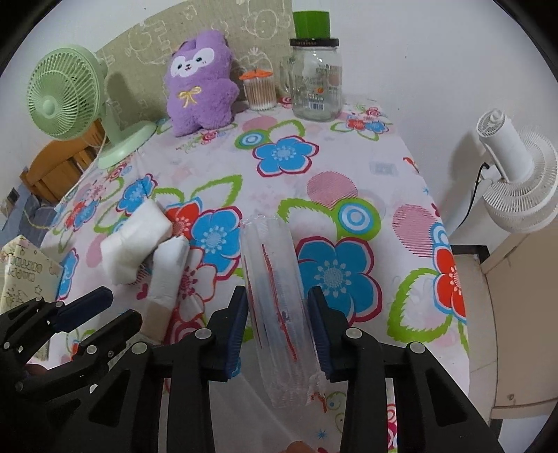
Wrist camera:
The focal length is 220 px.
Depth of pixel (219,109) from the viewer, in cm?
Around 30.4 cm
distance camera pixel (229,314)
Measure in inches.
Around 3.6 in
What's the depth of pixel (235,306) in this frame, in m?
Around 0.096 m
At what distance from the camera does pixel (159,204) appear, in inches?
Around 9.3 in
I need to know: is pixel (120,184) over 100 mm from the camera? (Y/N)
Y
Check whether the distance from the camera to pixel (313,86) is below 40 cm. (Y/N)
Y
